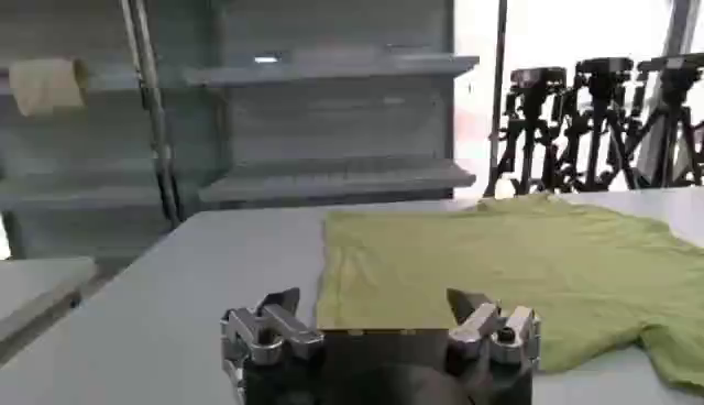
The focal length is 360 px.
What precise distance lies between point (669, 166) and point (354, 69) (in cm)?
120.5

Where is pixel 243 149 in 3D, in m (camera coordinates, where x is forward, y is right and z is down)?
(1.494, -0.451, -0.238)

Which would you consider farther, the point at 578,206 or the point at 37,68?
the point at 37,68

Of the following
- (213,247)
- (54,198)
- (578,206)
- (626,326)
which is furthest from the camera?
(54,198)

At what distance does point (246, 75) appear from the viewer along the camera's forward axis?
1081mm

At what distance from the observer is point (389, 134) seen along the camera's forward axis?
4.868ft

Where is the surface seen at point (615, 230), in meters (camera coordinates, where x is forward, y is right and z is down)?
(0.552, 0.402, 0.036)

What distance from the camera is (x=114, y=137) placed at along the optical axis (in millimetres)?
1479

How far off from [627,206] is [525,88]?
72.7 centimetres

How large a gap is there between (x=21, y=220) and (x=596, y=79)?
236.2 centimetres

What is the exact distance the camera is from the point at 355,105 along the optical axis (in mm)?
1449

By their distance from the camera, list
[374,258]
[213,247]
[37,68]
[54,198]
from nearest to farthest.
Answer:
[374,258] → [213,247] → [37,68] → [54,198]

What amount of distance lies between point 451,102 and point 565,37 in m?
0.663

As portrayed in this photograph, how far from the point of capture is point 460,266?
1.529 ft

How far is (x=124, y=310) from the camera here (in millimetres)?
408

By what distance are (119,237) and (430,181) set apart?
1.340 m

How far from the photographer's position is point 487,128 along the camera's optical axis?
1517mm

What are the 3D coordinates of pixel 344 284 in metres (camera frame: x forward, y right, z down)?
(0.440, -0.010, 0.094)

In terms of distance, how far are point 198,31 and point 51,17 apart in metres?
0.623

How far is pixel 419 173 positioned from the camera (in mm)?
1241

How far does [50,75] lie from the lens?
3.512 feet

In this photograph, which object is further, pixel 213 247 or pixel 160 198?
pixel 160 198

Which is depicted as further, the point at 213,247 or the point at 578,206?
the point at 578,206
